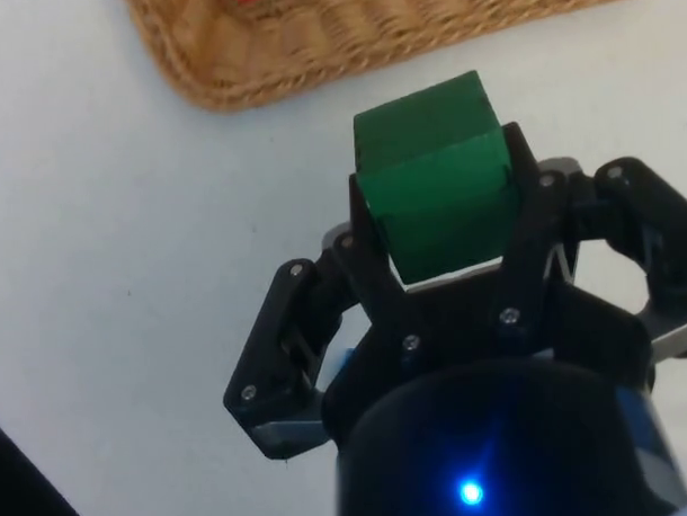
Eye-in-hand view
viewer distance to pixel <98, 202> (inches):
19
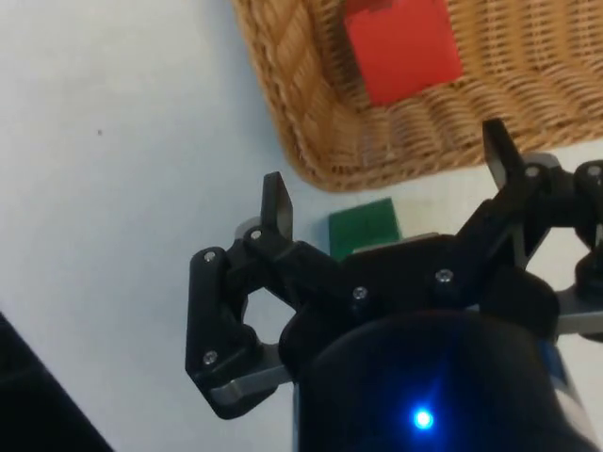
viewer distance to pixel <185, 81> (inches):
15
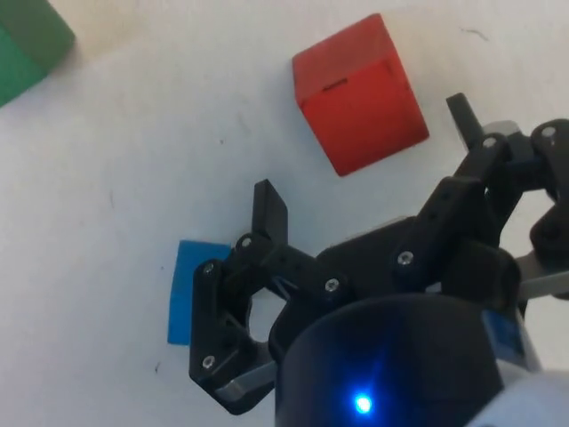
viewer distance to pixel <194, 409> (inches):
19
